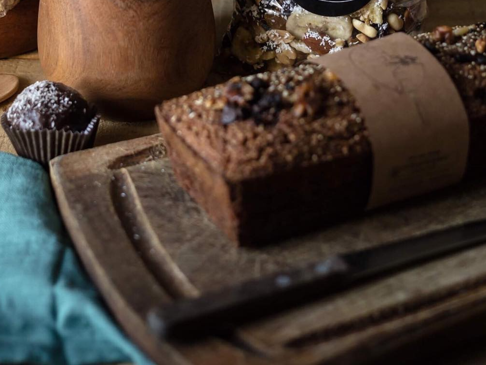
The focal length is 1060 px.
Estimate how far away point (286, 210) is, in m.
0.484
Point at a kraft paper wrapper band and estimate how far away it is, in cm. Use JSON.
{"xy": [405, 115], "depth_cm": 49.2}
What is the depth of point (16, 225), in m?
0.502
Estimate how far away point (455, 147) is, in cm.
50.4
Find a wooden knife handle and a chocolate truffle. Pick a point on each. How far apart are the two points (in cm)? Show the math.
Wooden knife handle: pixel (246, 299), depth ~ 42.8 cm
Chocolate truffle: pixel (50, 108), depth ~ 55.2 cm
Offset in the image plane ~ 13.4 cm
Depth offset = 55.2 - 42.8 = 12.4 cm
Total distance = sqrt(offset in the image plane**2 + depth offset**2) = sqrt(13.4**2 + 12.4**2) = 18.3 cm
